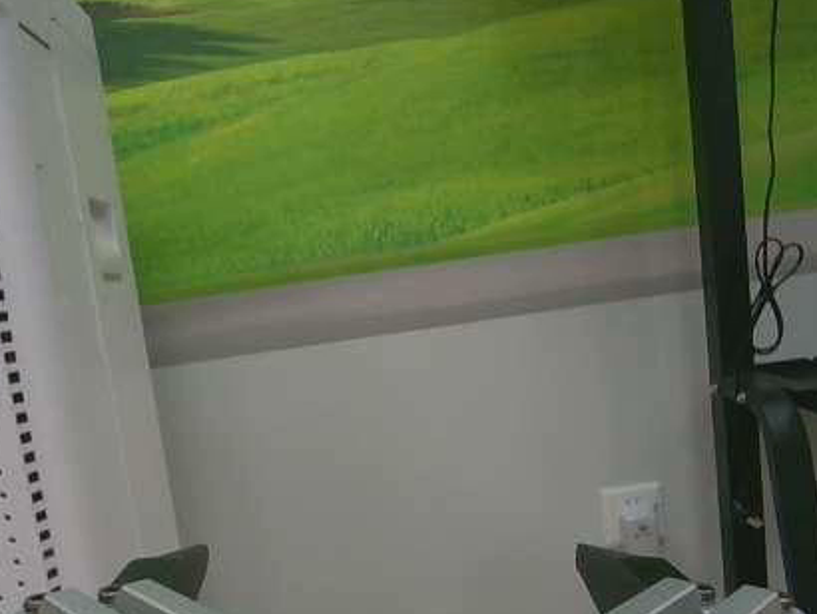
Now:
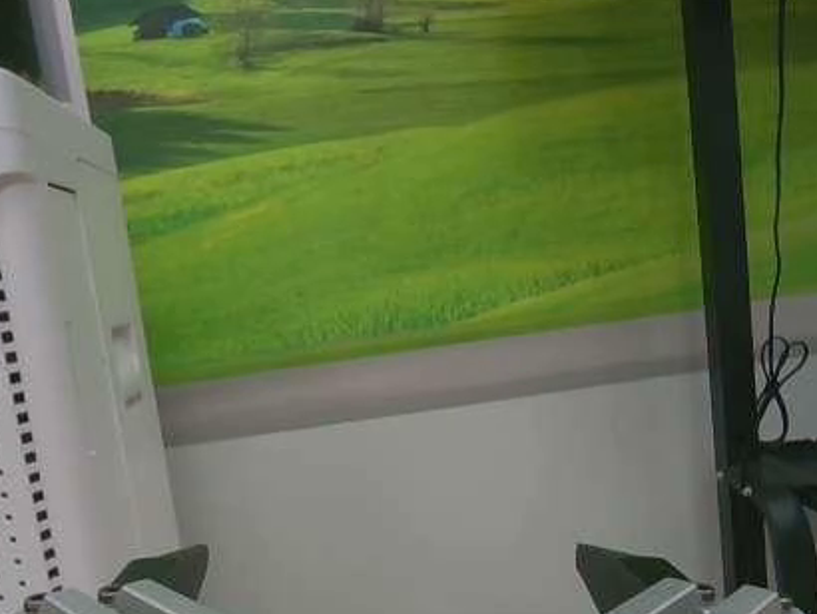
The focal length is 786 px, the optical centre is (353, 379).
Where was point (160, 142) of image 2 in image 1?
[146, 54]
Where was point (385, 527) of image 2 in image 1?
[375, 450]
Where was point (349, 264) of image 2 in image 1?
[338, 179]
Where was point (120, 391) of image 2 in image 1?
[98, 264]
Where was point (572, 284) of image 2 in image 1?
[564, 199]
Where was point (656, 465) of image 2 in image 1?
[650, 387]
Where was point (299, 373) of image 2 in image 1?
[288, 292]
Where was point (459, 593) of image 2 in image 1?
[450, 519]
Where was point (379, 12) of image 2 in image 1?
out of view
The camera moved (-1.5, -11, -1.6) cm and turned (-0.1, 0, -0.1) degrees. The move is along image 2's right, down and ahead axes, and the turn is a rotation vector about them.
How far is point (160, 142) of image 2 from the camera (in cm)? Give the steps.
Same point in image 1: (146, 54)
Lens distortion: small
Without the rotation = (146, 54) rotated by (0.1, 0, 0.1) degrees = (146, 52)
Parallax in y = 52 - 142 = -90 px
Pixels from centre = 52 - 379 = -327 px
Depth = (focal length * move down - pixels from centre * move ahead) / parallax = (786 * (-11) - (-327) * (-1.6)) / (-90) = (-8646 - 523.2) / (-90) = -9169.2 / (-90) = 101.9 cm
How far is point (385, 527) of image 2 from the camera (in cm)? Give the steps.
Same point in image 1: (375, 450)
Lens distortion: small
Without the rotation = (375, 450) rotated by (0.1, 0, 0.1) degrees = (375, 449)
Parallax in y = 449 - 527 = -78 px
Pixels from centre = 449 - 379 = 70 px
Depth = (focal length * move down - pixels from centre * move ahead) / parallax = (786 * (-11) - 70 * (-1.6)) / (-78) = (-8646 - (-112)) / (-78) = -8534 / (-78) = 109.4 cm
